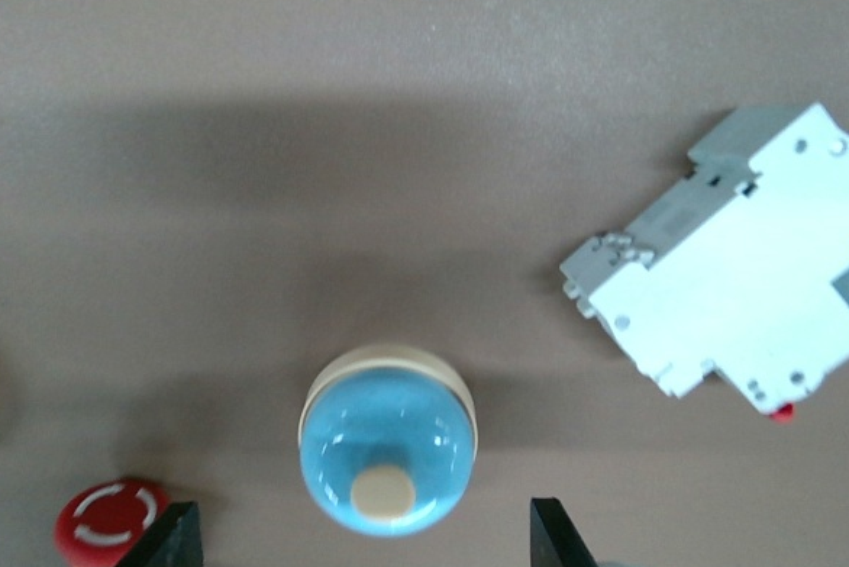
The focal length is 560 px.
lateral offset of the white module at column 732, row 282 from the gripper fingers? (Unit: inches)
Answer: About 4.0 inches right, I think.
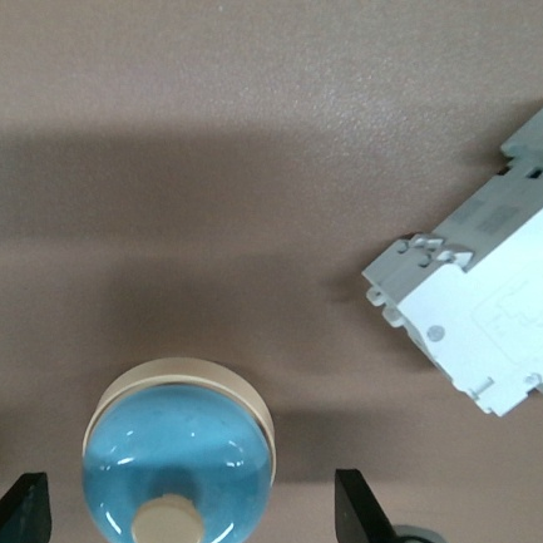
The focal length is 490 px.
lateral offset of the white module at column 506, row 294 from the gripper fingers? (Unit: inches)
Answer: About 3.1 inches right, I think.
